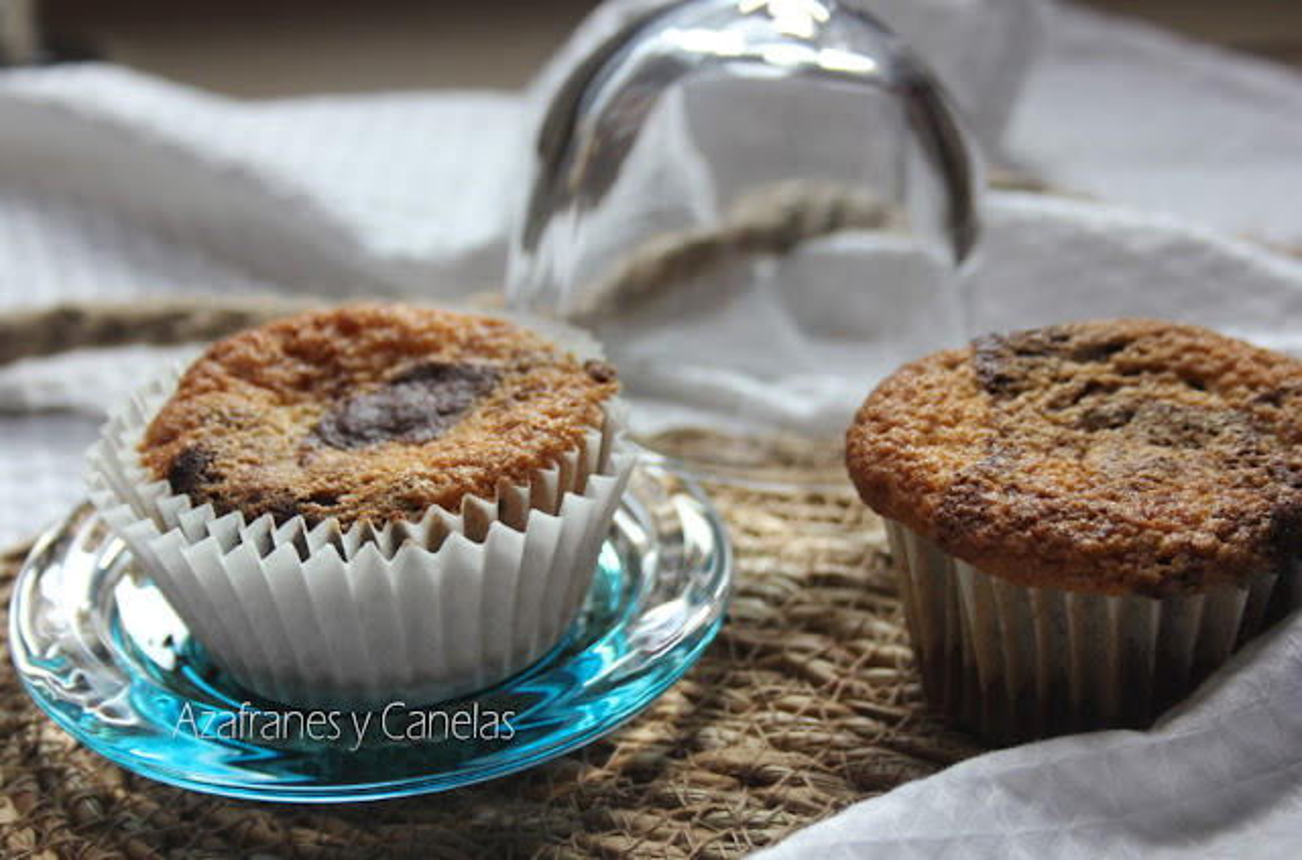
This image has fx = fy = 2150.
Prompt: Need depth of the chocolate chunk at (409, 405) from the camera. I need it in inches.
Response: 11.3

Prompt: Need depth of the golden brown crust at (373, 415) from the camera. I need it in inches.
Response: 11.3

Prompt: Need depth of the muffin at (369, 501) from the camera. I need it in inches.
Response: 10.5

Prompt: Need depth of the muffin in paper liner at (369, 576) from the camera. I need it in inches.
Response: 10.3

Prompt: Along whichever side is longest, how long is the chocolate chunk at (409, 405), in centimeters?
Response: 2.6

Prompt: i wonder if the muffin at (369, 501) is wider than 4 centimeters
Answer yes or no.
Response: Yes

